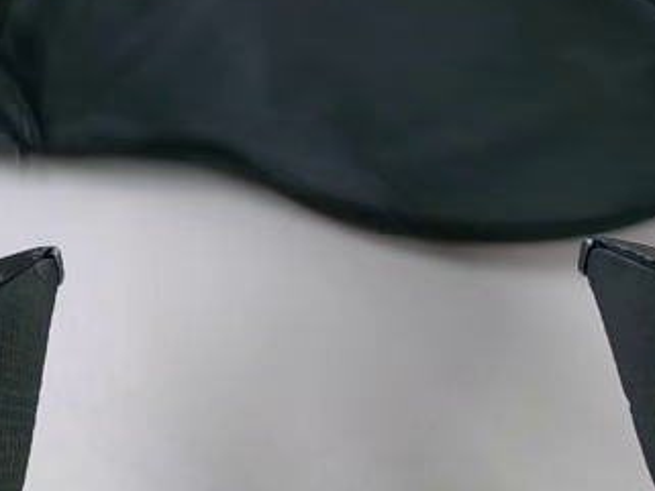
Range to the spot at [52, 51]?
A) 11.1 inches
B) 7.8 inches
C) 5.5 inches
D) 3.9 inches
A
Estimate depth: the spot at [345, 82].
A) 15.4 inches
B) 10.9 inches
B
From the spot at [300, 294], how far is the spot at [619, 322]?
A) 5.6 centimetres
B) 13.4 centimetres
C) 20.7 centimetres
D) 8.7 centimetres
B
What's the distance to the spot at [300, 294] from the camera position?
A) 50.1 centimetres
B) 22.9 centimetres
B
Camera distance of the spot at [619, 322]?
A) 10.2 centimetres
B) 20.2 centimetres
A
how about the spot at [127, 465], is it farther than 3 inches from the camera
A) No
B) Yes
B
